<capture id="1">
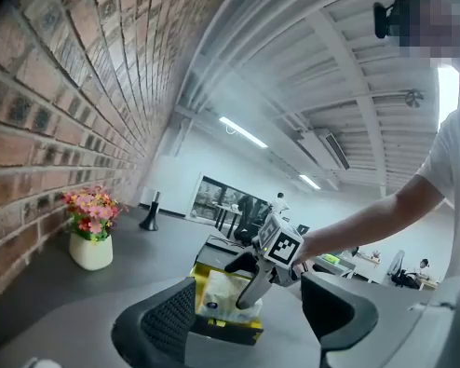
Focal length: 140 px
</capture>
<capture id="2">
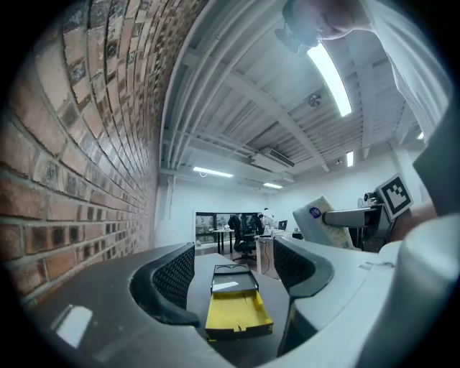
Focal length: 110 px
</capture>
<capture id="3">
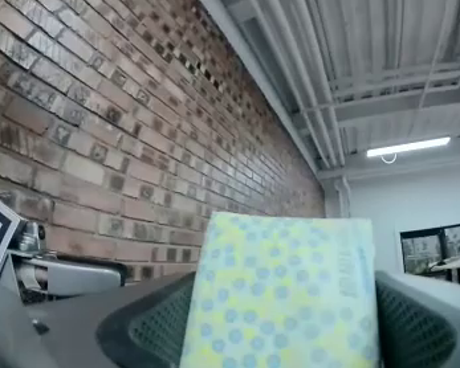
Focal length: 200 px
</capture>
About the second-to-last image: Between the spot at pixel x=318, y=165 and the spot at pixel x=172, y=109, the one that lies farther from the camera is the spot at pixel x=318, y=165.
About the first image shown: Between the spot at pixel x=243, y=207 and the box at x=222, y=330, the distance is 2353 mm.
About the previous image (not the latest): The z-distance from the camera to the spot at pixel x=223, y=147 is 2475 mm.
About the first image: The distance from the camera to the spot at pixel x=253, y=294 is 211 mm.
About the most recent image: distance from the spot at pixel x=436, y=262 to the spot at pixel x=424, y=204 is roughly 1054 mm
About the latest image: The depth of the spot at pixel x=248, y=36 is 1556 mm.
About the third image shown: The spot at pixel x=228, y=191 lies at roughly 1039 mm from the camera.
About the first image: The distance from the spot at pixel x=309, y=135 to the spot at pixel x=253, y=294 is 2710 mm.
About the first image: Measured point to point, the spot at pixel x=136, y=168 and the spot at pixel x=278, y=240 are 1748 mm apart.
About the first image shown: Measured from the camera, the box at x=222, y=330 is 203 mm away.
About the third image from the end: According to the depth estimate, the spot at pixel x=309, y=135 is 2272 mm from the camera.
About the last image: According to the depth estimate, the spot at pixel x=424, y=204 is 2365 mm from the camera.
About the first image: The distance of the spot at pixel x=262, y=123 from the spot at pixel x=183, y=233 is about 2775 mm.
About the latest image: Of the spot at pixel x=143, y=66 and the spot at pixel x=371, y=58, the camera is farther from the spot at pixel x=371, y=58.
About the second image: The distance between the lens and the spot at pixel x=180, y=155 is 2434 mm.
